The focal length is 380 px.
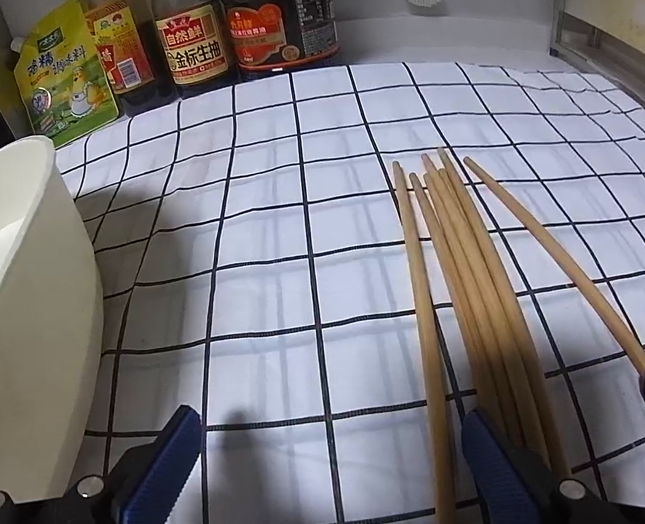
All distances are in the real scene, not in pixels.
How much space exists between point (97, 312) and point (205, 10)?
11.47 inches

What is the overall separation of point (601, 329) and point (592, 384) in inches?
1.12

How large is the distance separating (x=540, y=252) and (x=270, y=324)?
133mm

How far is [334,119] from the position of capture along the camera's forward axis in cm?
26.1

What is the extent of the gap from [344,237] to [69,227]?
128 mm

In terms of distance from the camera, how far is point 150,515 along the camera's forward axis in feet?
0.216

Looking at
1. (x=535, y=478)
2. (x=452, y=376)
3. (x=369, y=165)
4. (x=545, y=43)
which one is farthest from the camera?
(x=545, y=43)

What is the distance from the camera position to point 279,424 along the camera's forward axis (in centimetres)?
12.6

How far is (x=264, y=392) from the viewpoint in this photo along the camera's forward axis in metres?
0.135

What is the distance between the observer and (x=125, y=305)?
0.174m

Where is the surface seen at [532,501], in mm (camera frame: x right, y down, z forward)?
(45, 50, 59)

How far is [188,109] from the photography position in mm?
282

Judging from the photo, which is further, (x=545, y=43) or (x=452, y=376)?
(x=545, y=43)

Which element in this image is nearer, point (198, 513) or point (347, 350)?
point (198, 513)

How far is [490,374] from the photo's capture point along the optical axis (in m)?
0.126

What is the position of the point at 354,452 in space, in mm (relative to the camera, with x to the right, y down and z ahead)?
(11, 64, 116)

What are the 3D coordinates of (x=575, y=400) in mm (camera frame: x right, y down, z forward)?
(97, 50, 113)

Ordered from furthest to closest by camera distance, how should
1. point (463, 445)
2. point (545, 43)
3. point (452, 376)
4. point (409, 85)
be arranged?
1. point (545, 43)
2. point (409, 85)
3. point (452, 376)
4. point (463, 445)

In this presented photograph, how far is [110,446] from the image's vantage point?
4.93 inches

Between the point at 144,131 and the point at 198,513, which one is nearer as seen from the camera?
the point at 198,513

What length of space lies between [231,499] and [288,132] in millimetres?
232

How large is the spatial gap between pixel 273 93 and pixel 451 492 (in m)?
0.288

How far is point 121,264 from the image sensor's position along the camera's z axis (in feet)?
0.643
